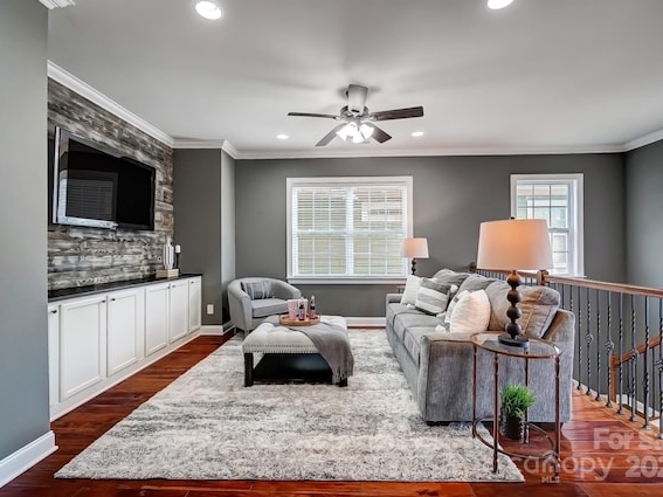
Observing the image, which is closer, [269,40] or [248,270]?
[269,40]

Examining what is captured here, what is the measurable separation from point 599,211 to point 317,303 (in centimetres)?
445

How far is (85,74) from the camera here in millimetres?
3030

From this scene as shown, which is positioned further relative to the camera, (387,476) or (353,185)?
(353,185)

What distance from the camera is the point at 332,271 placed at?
5.45 m

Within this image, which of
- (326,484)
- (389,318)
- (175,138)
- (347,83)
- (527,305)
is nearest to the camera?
(326,484)

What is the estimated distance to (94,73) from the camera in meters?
3.01

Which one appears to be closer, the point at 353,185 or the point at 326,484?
the point at 326,484

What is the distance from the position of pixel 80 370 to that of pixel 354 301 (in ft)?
11.5

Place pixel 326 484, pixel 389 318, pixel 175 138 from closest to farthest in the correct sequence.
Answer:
pixel 326 484
pixel 389 318
pixel 175 138

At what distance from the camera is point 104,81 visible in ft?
10.4

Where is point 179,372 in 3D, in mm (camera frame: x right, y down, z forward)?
(-1470, 1204, 3428)

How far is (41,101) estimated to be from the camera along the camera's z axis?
208 centimetres

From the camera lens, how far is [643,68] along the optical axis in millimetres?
2843

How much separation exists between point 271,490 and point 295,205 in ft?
13.7

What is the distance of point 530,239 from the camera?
1.91m

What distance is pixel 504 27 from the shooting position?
91.2 inches

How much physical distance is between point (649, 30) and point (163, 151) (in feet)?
16.5

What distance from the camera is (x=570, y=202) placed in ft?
17.1

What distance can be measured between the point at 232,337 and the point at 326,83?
3.38m

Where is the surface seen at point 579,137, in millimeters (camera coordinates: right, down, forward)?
(3390, -1514, 4682)

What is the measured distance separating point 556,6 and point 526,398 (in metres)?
2.37

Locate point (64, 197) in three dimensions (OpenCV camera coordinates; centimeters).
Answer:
(-222, -43, 297)
